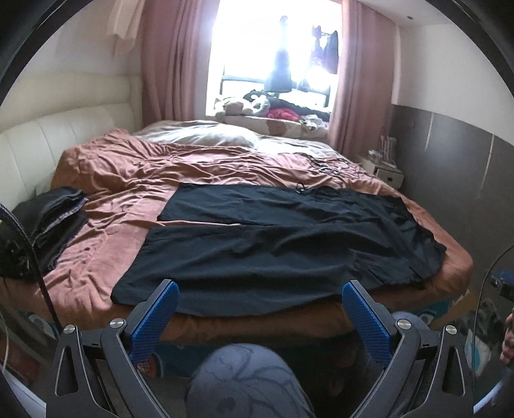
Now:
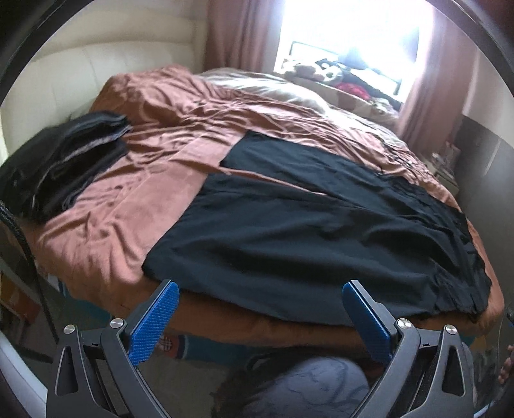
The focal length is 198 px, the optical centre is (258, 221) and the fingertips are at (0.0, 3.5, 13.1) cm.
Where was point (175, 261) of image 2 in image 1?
[132, 291]
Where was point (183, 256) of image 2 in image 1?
[136, 287]
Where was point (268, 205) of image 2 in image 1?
[191, 242]
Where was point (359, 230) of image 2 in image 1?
[269, 244]
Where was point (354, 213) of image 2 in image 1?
[263, 232]
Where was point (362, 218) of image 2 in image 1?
[271, 234]
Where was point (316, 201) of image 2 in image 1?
[229, 231]
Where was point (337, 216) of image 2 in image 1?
[246, 238]
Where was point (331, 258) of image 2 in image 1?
[241, 270]
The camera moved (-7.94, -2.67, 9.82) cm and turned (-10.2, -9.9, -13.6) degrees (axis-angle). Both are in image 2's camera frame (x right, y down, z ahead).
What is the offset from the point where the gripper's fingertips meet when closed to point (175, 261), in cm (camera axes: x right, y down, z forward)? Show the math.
In image 1: (132, 291)
Lens distortion: too large to triangulate
Depth by eye ~ 19.6 cm
Right of the camera ~ -8.9 cm
Down from the camera ~ 4.2 cm
From the fingertips = (right, down, depth) - fingertips = (-8.9, 4.2, 19.6) - (0.0, 3.5, 13.1) = (-8.9, 0.7, 6.5) cm
Between the fingers? no
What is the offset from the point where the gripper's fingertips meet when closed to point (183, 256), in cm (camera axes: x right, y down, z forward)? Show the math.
In image 1: (136, 287)
Lens distortion: too large to triangulate
Depth by eye ~ 20.5 cm
Right of the camera ~ -8.3 cm
Down from the camera ~ 3.8 cm
From the fingertips = (right, down, depth) - fingertips = (-8.3, 3.8, 20.5) - (0.0, 3.5, 13.1) = (-8.3, 0.3, 7.4) cm
Between the fingers? no
